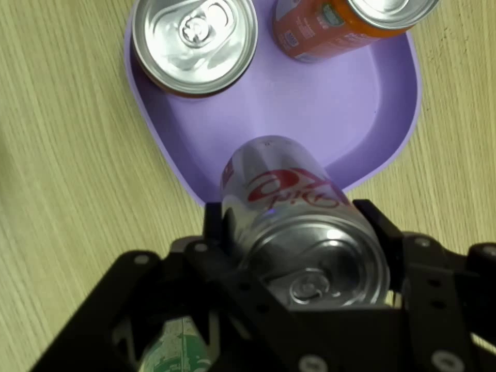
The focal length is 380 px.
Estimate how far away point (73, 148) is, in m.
0.270
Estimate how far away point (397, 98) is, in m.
0.285
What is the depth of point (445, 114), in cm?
30.4
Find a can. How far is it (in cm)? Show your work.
Position in the image: (196, 35)
Edge pixels: (134, 48), (256, 48)
Size in pixels = 256 − 134 = 122 px
True size ≈ 5.3 cm
Distance = focal length × true size ÷ size in pixels = 380 × 5.3 ÷ 122 = 16.5 cm
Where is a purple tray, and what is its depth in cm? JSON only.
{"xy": [340, 104], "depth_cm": 29.0}
